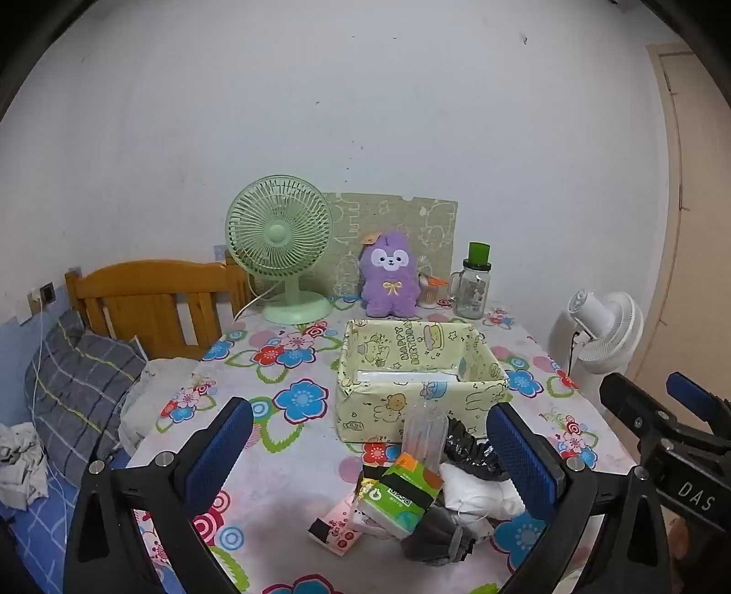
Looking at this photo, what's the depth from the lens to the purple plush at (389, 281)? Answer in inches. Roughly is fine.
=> The depth is 25 in.
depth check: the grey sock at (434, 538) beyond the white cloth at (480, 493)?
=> no
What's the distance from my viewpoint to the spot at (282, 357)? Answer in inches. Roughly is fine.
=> Somewhere near 19 in.
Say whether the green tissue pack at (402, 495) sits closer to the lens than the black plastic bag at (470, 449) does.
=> yes
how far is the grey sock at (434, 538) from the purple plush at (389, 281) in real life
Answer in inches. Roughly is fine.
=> approx 21 in
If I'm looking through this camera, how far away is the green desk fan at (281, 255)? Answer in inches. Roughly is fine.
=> Its depth is about 20 in.
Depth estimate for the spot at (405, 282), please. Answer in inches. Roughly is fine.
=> Somewhere near 26 in.
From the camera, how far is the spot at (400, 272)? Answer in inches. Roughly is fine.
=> Depth: 26 in.
